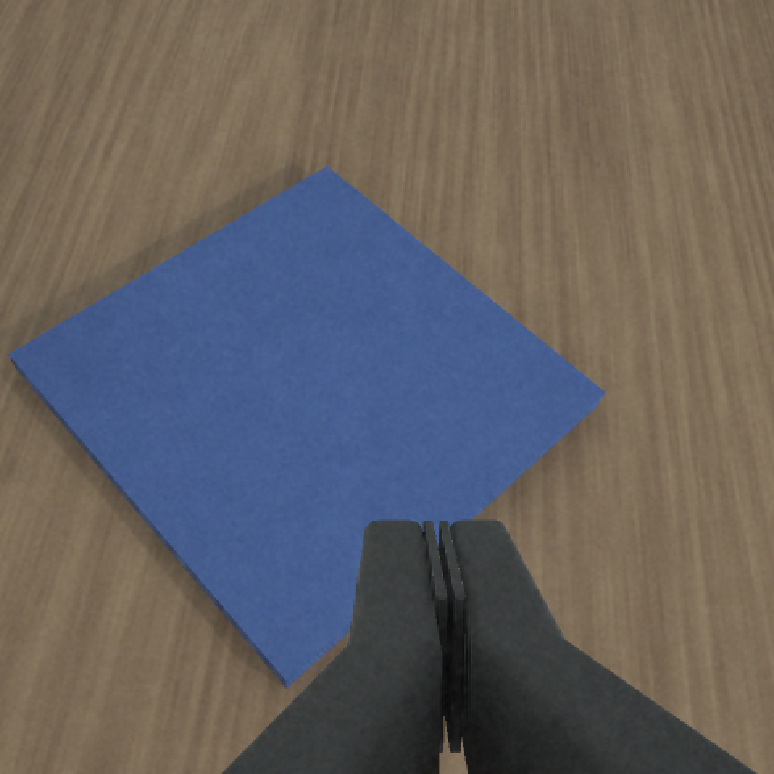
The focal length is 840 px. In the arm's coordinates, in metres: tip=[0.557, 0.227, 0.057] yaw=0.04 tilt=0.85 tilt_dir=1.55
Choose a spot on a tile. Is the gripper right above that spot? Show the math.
Tile: pixel (302, 403)
Spot straight below the gripper: (391, 693)
Error right in the image ≈ -0.020 m
Error up in the image ≈ 0.063 m
Image right, in the arm's axes = (cos(yaw), sin(yaw)) = (cos(0.04), sin(0.04)) = (0.999, 0.040)
Image up, in the arm's axes = (-sin(yaw), cos(yaw)) = (-0.040, 0.999)
Move = error right × image right + error up × image up = -0.020 × (0.999, 0.040) + 0.063 × (-0.040, 0.999) = (-0.023, 0.062) m
New position = tip + move = (0.557, 0.227) + (-0.023, 0.062) = (0.534, 0.289) m
Length of the move = √((-0.023)² + 0.062²) = 0.066 m
Lined up (within 0.02 m)? 0.066 ≥ 0.02, so no
